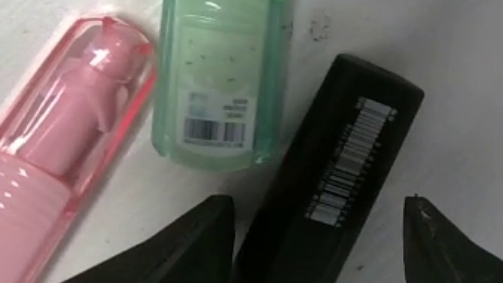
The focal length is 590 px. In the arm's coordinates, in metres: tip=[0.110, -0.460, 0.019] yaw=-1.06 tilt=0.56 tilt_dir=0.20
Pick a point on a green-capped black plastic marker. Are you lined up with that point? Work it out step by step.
Green-capped black plastic marker: pixel (350, 137)
Going straight down, the gripper lands at: (316, 208)
Error right in the picture ≈ 0.007 m
Error up in the picture ≈ 0.023 m
Picture right, in the arm's axes = (cos(yaw), sin(yaw)) = (cos(-1.06), sin(-1.06)) = (0.489, -0.872)
Picture up, in the arm's axes = (-sin(yaw), cos(yaw)) = (0.872, 0.489)
Move = error right × picture right + error up × picture up = 0.007 × (0.489, -0.872) + 0.023 × (0.872, 0.489) = (0.023, 0.005) m
Target = tip + move = (0.110, -0.460) + (0.023, 0.005) = (0.133, -0.455) m
Length of the move = √(0.023² + 0.005²) = 0.024 m
Lined up (within 0.02 m)? 0.024 ≥ 0.02, so no
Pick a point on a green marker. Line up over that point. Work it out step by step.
Green marker: pixel (223, 36)
Going straight down, the gripper lands at: (316, 208)
Error right in the picture ≈ -0.019 m
Error up in the picture ≈ 0.045 m
Picture right, in the arm's axes = (cos(yaw), sin(yaw)) = (cos(-1.06), sin(-1.06)) = (0.489, -0.872)
Picture up, in the arm's axes = (-sin(yaw), cos(yaw)) = (0.872, 0.489)
Move = error right × picture right + error up × picture up = -0.019 × (0.489, -0.872) + 0.045 × (0.872, 0.489) = (0.030, 0.039) m
Target = tip + move = (0.110, -0.460) + (0.030, 0.039) = (0.140, -0.421) m
Length of the move = √(0.030² + 0.039²) = 0.049 m
Lined up already (within 0.02 m)? 0.049 ≥ 0.02, so no
